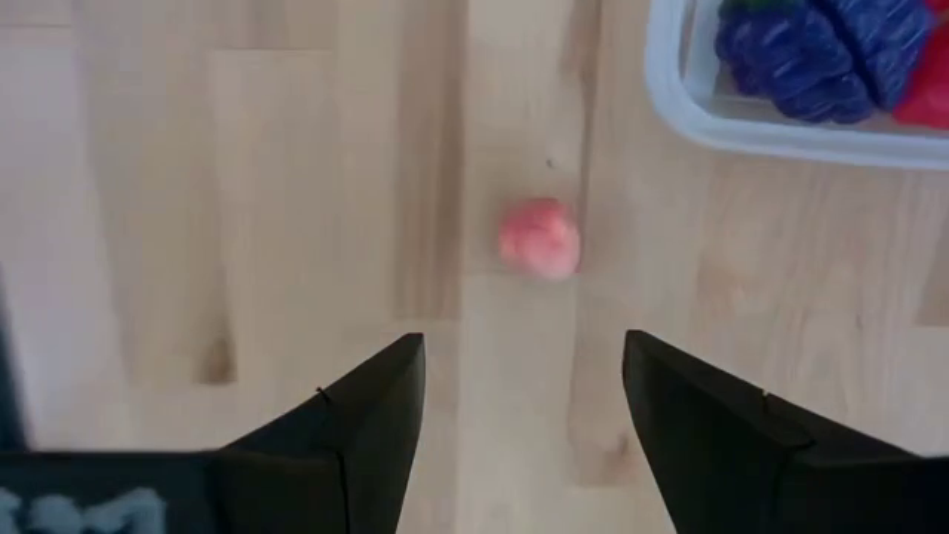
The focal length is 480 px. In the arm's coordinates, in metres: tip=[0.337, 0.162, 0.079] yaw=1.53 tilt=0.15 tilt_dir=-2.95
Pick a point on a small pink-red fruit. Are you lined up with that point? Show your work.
Small pink-red fruit: at (537, 239)
Going straight down, the gripper lands at: (512, 273)
Gap right in the image ≈ 0.007 m
Gap up in the image ≈ 0.017 m
Image right, in the arm's axes = (cos(yaw), sin(yaw)) = (cos(1.53), sin(1.53)) = (0.041, 0.999)
Image up, in the arm's axes = (-sin(yaw), cos(yaw)) = (-0.999, 0.041)
Move = gap right × image right + gap up × image up = 0.007 × (0.041, 0.999) + 0.017 × (-0.999, 0.041) = (-0.017, 0.008) m
Goal = tip + move = (0.337, 0.162) + (-0.017, 0.008) = (0.320, 0.170) m
Length of the move = √((-0.017)² + 0.008²) = 0.019 m
Lined up (within 0.02 m)? 0.019 < 0.02, so yes
